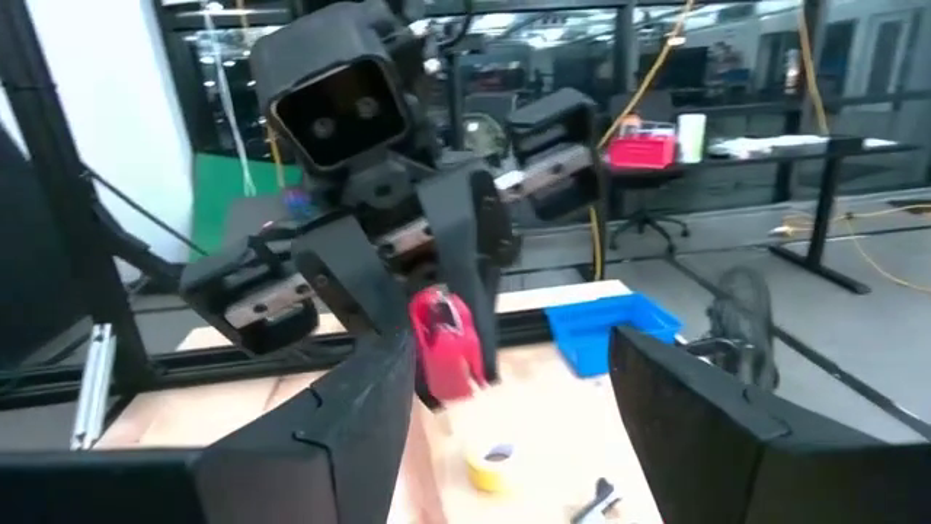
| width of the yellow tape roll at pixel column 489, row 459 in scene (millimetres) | 44 |
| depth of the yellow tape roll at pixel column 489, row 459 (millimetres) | 491 |
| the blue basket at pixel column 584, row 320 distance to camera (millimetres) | 701 |
